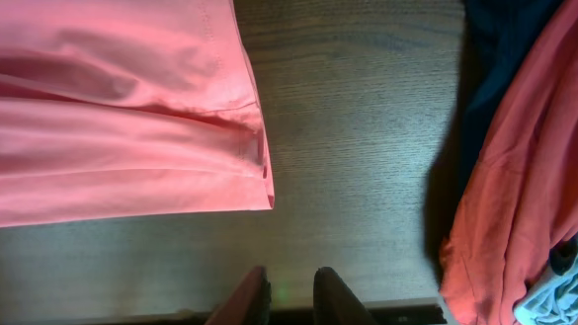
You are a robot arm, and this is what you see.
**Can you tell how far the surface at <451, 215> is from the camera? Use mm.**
approximately 306 mm

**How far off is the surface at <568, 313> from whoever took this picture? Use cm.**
approximately 30.6 cm

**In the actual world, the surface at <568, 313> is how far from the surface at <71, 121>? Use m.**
approximately 0.481 m

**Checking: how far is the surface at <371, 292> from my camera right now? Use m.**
approximately 0.373 m

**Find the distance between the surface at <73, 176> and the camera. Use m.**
approximately 0.284 m

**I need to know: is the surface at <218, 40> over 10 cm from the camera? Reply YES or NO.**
YES

